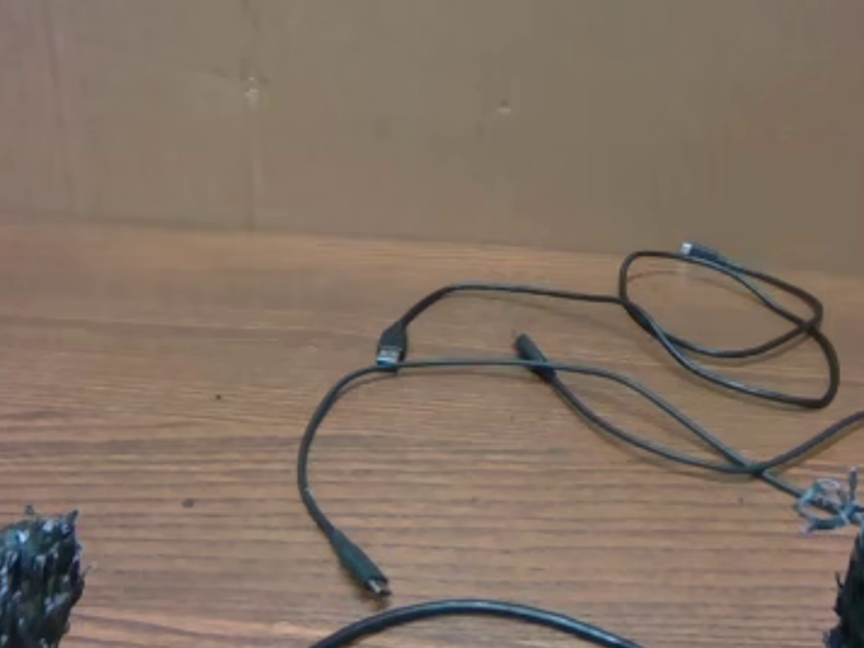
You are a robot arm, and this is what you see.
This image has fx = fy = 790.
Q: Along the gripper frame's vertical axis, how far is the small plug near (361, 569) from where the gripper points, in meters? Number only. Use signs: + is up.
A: -0.167
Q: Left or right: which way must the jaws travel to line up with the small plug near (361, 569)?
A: left
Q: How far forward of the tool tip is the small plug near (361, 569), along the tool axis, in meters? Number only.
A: 0.166
